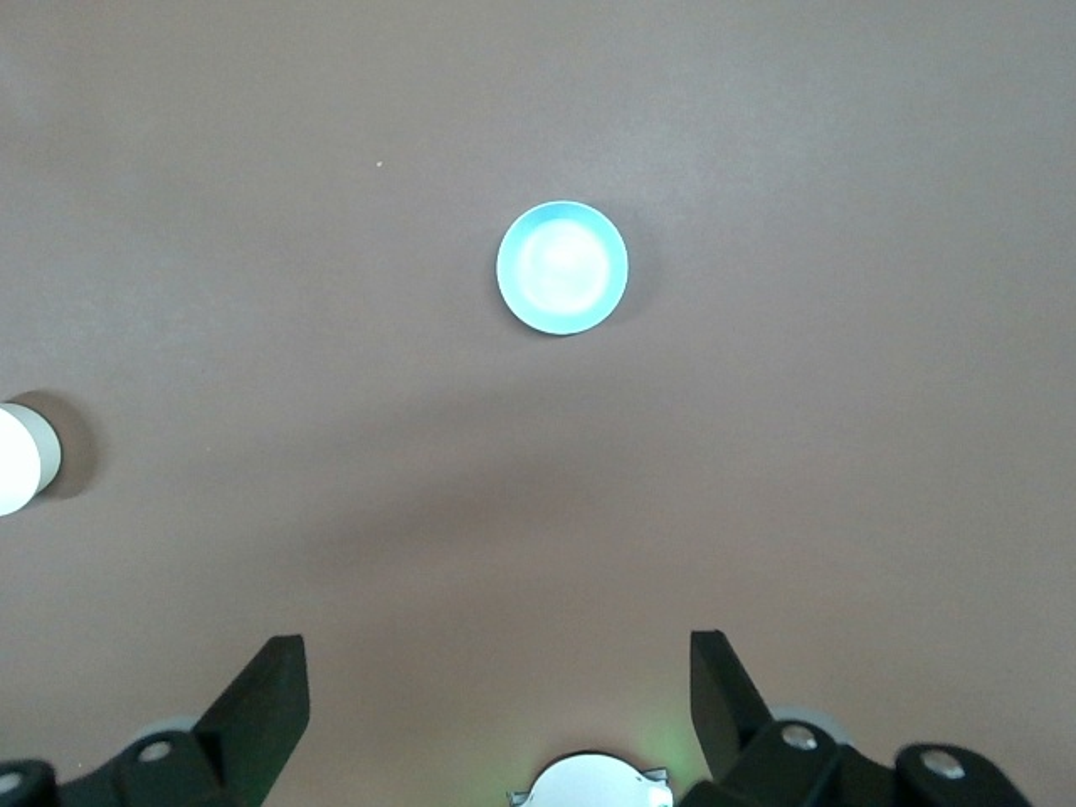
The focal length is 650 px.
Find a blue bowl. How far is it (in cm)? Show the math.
Location: (562, 259)
Edge pixels: (563, 202), (563, 333)
Apparent span = 333 - 202 = 131 px
Physical span: about 12.2 cm
Depth = focal length * physical span / apparent span = 650 * 12.2 / 131 = 60.5 cm
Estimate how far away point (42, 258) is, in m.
0.65
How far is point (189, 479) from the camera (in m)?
0.70
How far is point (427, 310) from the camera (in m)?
0.65
